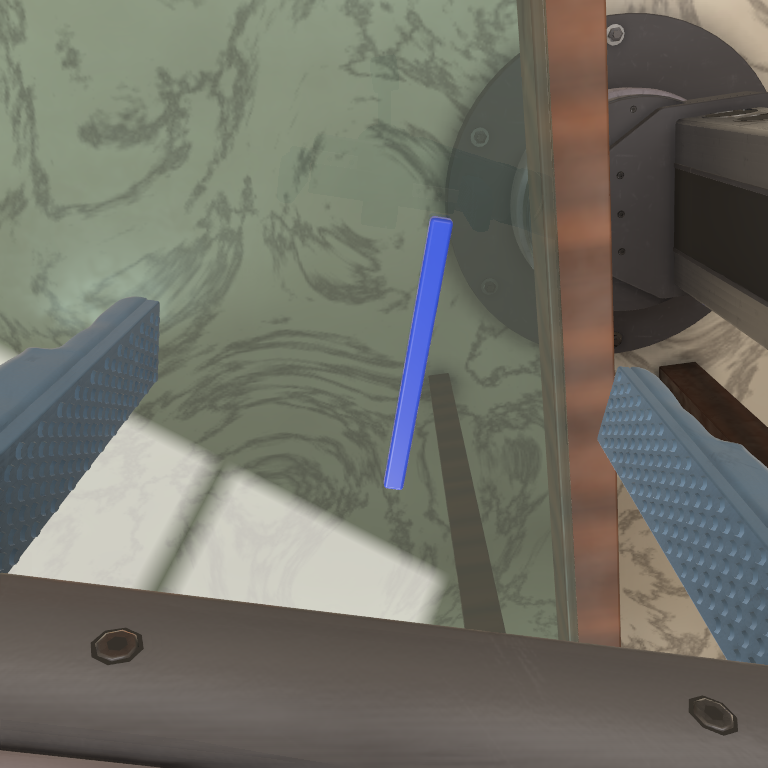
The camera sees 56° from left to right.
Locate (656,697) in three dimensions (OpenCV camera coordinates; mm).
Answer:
(27, 32, 73)

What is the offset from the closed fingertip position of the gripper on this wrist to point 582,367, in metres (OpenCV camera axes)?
(0.110, -0.006, 0.199)

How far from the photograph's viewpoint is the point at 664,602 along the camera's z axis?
4.533 ft

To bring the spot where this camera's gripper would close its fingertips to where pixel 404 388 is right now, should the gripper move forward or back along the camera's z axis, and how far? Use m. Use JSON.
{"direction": "forward", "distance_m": 0.170}

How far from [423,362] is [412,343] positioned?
12 millimetres

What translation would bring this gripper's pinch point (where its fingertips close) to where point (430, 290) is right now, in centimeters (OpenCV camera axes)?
(2.2, -4.3, 15.0)

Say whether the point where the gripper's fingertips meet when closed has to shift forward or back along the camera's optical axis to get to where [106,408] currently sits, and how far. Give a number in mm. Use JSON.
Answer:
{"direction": "back", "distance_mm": 41}

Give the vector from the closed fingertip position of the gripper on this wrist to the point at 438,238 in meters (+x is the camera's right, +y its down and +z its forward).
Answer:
(0.025, -0.066, 0.140)

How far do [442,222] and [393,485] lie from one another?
0.145 metres

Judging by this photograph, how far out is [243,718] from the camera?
64mm

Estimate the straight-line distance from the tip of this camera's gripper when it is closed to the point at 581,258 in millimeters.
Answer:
213

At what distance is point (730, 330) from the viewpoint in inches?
46.18

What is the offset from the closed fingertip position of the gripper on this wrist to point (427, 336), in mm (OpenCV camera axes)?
(21, -21, 159)

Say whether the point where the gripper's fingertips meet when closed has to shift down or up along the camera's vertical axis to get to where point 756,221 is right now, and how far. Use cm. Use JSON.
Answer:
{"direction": "up", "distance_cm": 16.0}

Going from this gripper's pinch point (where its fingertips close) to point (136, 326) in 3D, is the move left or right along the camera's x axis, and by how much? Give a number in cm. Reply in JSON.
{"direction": "left", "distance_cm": 6.2}

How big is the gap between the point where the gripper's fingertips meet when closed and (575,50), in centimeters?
22.5

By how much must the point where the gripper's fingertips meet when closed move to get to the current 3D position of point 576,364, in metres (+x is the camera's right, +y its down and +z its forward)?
(0.107, -0.008, 0.198)

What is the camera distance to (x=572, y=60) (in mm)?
347

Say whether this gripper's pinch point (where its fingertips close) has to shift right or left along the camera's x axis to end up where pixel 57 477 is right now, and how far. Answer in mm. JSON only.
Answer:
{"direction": "left", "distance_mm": 65}
